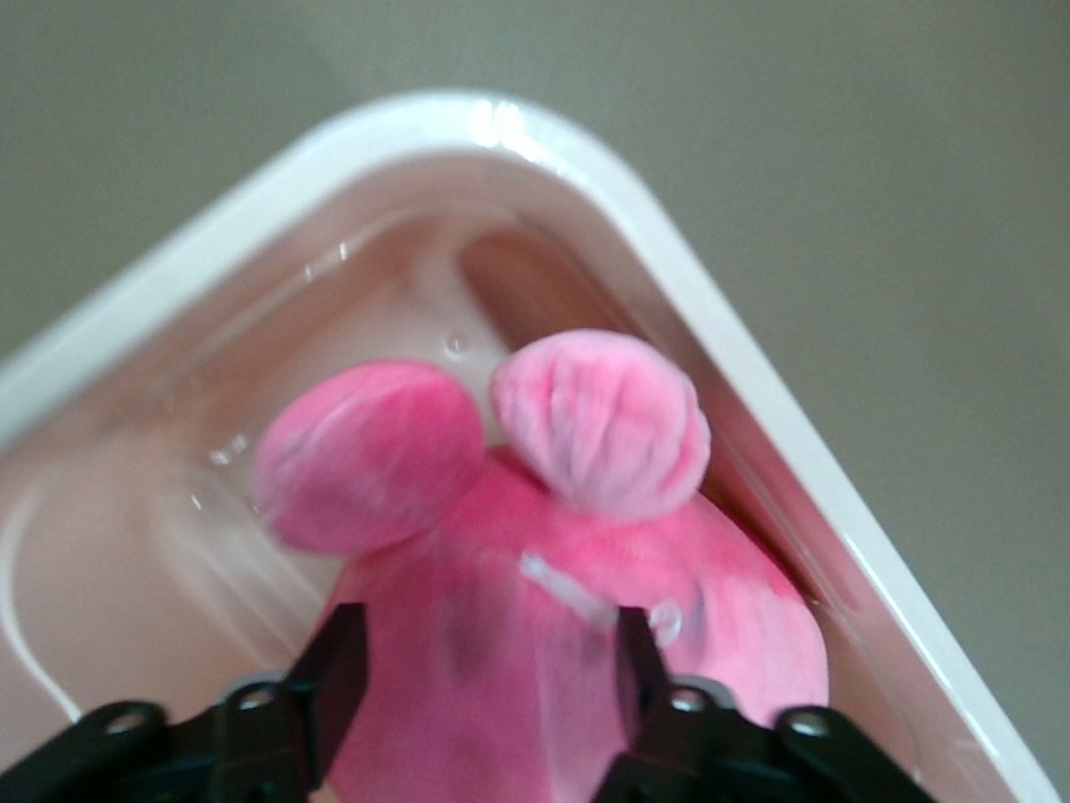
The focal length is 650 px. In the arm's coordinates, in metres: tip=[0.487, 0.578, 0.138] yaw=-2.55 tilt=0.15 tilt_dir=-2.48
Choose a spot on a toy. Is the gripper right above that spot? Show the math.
Toy: pixel (552, 586)
Going straight down, the gripper lands at: (496, 639)
Error right in the picture ≈ 0.015 m
Error up in the picture ≈ 0.012 m
Picture right, in the arm's axes = (cos(yaw), sin(yaw)) = (cos(-2.55), sin(-2.55)) = (-0.830, -0.558)
Picture up, in the arm's axes = (-sin(yaw), cos(yaw)) = (0.558, -0.830)
Move = error right * picture right + error up * picture up = 0.015 * (-0.830, -0.558) + 0.012 * (0.558, -0.830) = (-0.006, -0.018) m
New position = tip + move = (0.487, 0.578) + (-0.006, -0.018) = (0.481, 0.560) m
Distance to move = sqrt((-0.006)^2 + (-0.018)^2) = 0.019 m
Lined up (within 0.02 m)? 0.019 < 0.02, so yes
